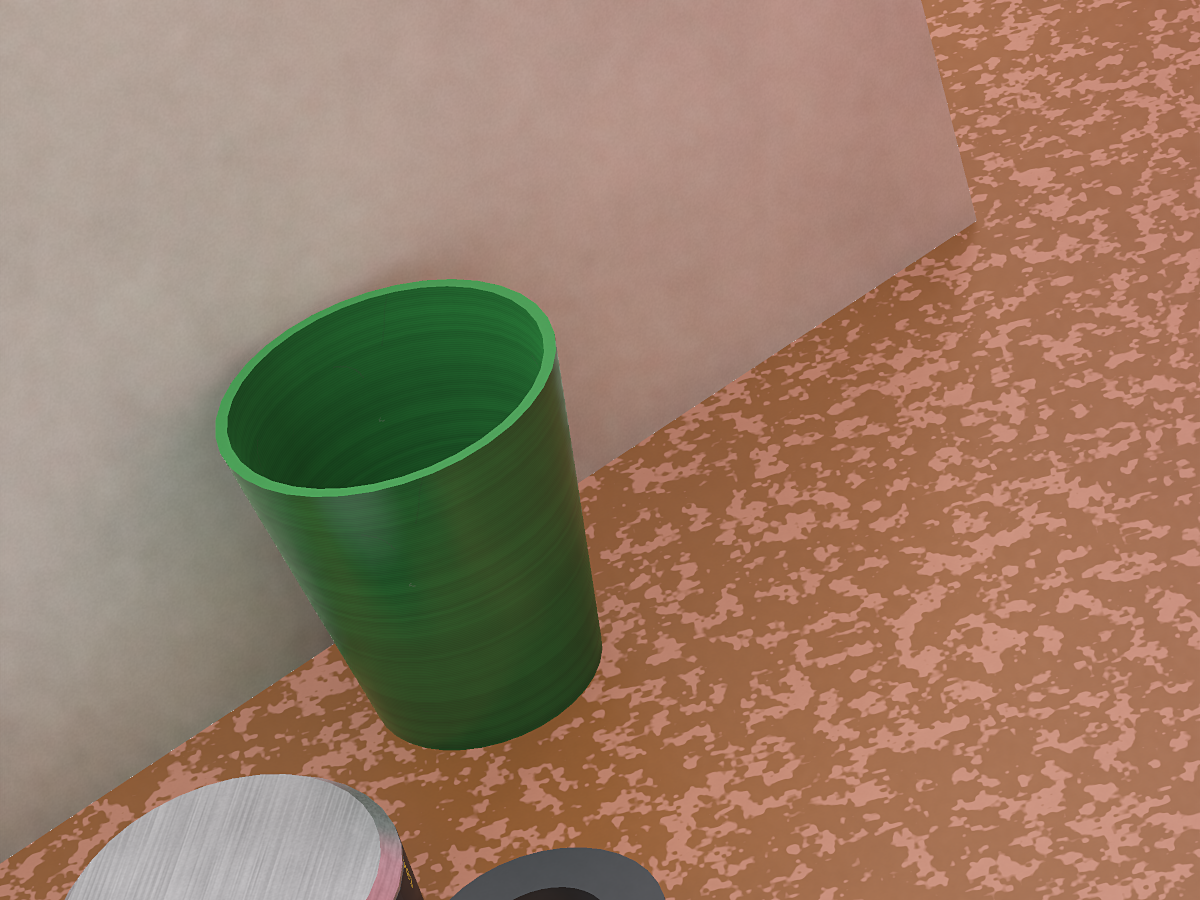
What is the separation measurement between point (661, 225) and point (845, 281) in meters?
0.069

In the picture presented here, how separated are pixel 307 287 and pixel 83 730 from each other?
12.5cm

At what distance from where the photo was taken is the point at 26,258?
989mm

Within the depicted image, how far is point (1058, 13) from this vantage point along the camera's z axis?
1.241 metres

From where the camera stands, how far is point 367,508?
97.7 centimetres

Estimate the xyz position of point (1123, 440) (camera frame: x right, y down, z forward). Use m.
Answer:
(0.134, -0.002, 1.067)

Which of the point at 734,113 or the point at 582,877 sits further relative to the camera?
the point at 734,113

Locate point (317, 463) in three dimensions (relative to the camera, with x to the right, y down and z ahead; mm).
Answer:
(-71, 3, 1047)

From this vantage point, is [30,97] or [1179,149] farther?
[1179,149]

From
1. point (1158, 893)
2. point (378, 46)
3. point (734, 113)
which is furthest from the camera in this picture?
point (734, 113)

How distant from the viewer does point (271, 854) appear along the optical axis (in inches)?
38.11

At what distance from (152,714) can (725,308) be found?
19.2cm

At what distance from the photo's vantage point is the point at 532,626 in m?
1.016

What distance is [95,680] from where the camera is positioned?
1.046m

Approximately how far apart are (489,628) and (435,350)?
79 millimetres

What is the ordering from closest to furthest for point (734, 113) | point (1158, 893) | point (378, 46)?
point (1158, 893)
point (378, 46)
point (734, 113)

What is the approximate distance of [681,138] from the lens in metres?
1.092

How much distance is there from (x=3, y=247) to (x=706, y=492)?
0.211 metres

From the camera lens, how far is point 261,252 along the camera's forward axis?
40.47 inches

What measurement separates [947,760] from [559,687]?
10.5cm

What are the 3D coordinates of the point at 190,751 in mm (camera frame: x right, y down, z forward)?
(-105, 77, 1066)

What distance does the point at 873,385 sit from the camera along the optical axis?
1.115 meters

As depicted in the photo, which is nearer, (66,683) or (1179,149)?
(66,683)
